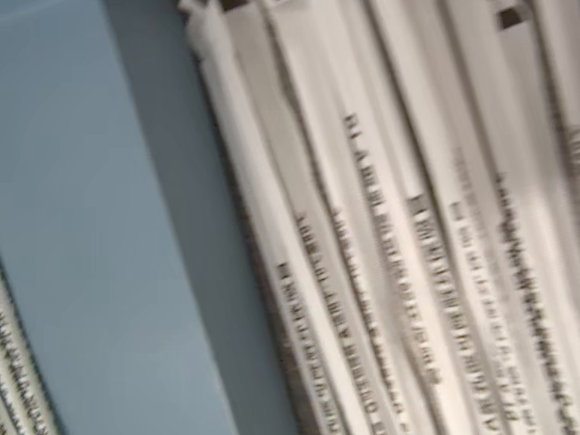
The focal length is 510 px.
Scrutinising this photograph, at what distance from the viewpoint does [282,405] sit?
0.199m

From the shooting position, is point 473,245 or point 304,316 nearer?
point 473,245

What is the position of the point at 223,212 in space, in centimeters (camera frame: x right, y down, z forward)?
(-2.0, -0.1, 18.6)

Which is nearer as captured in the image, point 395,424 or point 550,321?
point 550,321

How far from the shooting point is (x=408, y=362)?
17.7 centimetres

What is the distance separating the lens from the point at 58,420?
0.892ft

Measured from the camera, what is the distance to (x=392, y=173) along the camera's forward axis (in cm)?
16.1

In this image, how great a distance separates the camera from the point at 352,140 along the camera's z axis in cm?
16.6

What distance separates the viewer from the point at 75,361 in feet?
0.837

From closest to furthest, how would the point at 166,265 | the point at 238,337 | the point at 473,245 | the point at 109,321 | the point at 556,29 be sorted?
the point at 556,29, the point at 473,245, the point at 238,337, the point at 166,265, the point at 109,321

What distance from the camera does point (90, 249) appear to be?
23.4 centimetres

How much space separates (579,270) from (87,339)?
0.672ft

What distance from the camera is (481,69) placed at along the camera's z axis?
14.1 cm

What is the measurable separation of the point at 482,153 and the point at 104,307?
0.169m

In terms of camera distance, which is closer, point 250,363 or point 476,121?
point 476,121

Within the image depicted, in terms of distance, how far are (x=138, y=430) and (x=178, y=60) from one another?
156 mm

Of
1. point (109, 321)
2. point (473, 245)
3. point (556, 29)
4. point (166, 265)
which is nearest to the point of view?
point (556, 29)

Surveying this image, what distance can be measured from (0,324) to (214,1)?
0.556 ft

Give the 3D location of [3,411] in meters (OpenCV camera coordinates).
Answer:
(-0.128, 0.086, 0.283)

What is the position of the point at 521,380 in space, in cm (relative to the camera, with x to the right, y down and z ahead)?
(7.5, 5.0, 15.3)

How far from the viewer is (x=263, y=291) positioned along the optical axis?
199 millimetres

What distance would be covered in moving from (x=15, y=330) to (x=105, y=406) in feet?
0.161

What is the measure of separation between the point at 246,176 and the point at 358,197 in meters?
0.041
